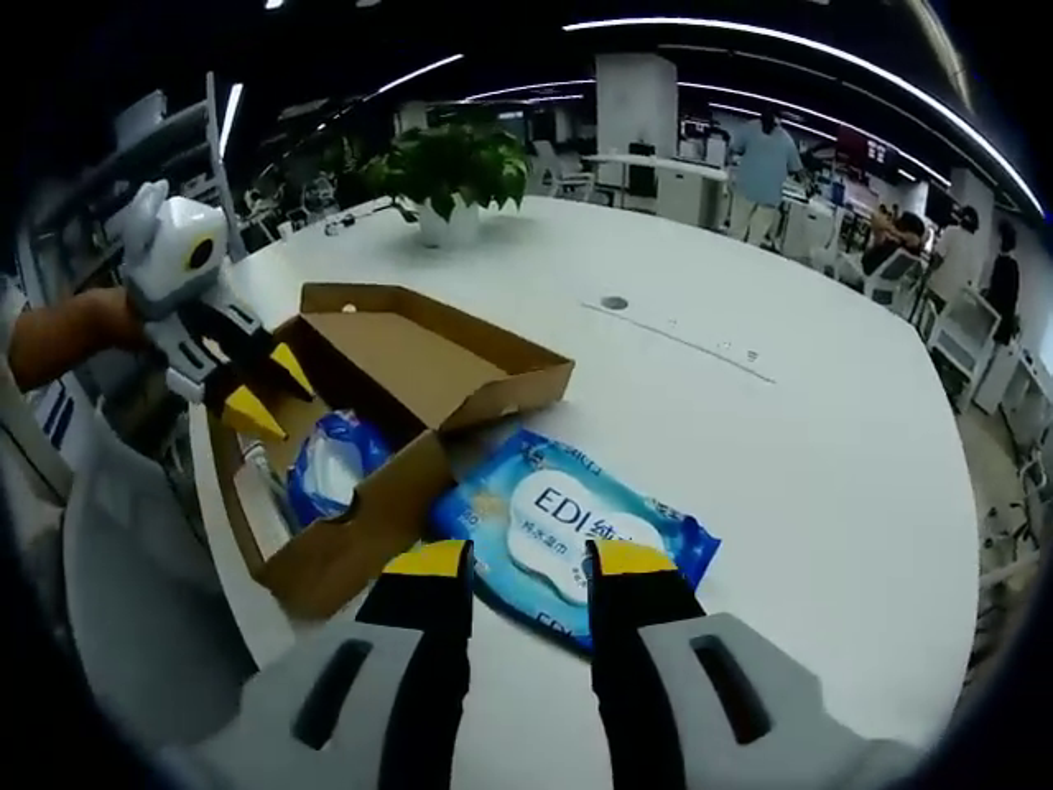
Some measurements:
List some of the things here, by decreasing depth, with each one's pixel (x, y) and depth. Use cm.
1. white office chair: [262, 209], 360.8 cm
2. white office chair: [565, 183], 296.0 cm
3. green potted plant: [449, 171], 57.0 cm
4. brown cardboard box: [413, 366], 30.1 cm
5. blue white plastic package: [341, 450], 25.1 cm
6. blue wet wipes pack: [530, 512], 21.9 cm

